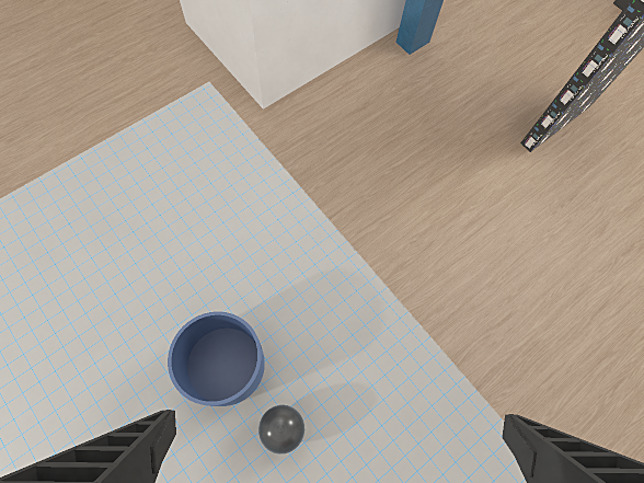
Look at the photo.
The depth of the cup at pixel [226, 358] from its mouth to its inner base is 4.9 cm.
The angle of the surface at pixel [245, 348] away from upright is 90°.
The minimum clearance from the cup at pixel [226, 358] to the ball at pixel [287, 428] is 2.1 cm.
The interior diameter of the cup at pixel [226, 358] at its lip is 7.1 cm.
